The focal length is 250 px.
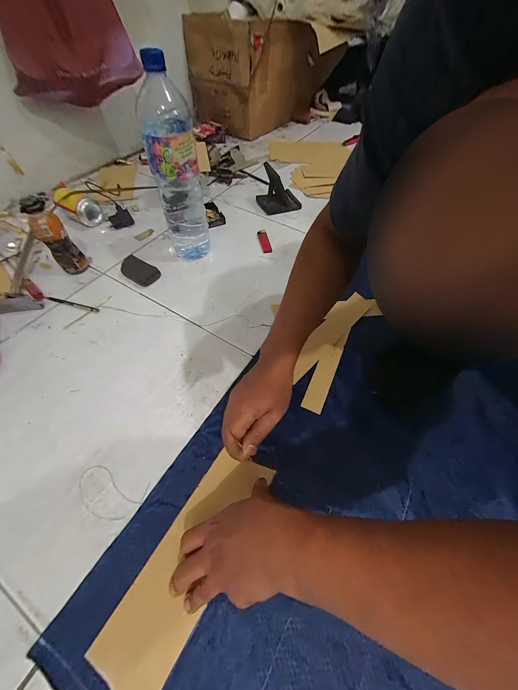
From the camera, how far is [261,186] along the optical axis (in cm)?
79.3

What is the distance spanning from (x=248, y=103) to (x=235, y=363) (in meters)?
1.044

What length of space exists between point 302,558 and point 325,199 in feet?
2.697

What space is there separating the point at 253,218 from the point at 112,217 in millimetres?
371

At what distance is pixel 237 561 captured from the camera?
216 millimetres

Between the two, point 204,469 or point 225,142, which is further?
point 225,142

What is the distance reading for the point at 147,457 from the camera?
0.352m

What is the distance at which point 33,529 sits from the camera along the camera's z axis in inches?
11.75

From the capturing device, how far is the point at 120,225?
2.113 feet

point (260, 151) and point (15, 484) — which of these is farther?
point (260, 151)

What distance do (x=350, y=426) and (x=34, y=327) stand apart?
595 mm

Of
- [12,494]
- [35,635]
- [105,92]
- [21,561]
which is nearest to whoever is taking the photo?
[35,635]

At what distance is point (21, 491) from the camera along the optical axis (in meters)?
0.316

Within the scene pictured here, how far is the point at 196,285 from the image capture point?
0.543 metres

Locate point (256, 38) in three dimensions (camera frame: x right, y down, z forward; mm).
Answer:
(-8, -974, 790)

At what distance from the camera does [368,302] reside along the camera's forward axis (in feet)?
1.722

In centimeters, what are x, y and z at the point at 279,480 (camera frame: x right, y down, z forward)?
(2.8, 18.8, 34.4)

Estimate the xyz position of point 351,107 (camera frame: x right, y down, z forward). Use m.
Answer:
(0.446, -1.153, 1.203)

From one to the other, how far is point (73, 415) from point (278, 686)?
1.312 feet

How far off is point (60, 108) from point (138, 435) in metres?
0.907

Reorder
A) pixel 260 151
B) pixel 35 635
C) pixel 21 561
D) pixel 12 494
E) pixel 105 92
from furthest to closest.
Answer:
pixel 260 151, pixel 105 92, pixel 12 494, pixel 21 561, pixel 35 635

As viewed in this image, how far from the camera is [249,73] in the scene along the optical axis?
0.844m

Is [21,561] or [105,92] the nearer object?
[21,561]
